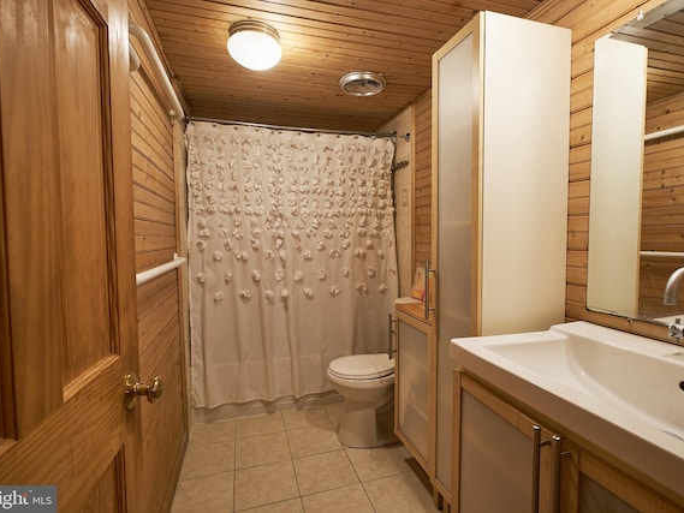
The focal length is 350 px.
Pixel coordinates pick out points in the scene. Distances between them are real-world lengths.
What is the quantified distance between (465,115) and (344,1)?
0.77 m

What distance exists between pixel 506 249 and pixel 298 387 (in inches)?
79.4

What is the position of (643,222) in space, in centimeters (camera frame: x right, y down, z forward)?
(101, -11, 112)

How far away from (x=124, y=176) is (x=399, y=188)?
2.29m

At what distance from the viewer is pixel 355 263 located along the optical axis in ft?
9.18

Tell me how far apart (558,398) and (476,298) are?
0.54 meters

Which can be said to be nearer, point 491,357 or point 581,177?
point 491,357

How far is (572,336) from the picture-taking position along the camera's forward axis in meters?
1.17

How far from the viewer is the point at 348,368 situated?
2313mm

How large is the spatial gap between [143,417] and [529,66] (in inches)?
77.2

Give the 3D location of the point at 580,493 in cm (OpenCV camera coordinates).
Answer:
(53, 53, 75)

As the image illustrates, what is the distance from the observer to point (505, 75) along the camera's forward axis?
4.11ft

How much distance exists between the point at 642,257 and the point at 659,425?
1.75 feet

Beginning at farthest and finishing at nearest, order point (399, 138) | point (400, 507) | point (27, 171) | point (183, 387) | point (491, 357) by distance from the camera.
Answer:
point (399, 138) → point (183, 387) → point (400, 507) → point (491, 357) → point (27, 171)

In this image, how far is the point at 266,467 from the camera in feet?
6.77

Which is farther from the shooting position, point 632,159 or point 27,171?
point 632,159

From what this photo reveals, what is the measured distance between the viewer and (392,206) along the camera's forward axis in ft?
9.43

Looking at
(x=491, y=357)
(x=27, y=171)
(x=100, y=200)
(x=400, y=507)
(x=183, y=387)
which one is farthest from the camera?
(x=183, y=387)

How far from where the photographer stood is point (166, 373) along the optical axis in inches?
72.1

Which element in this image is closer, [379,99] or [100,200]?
[100,200]

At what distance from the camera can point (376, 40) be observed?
182cm

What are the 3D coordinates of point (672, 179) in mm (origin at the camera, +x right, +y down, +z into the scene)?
(1038, -241, 1042)

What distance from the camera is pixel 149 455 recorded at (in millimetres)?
1432
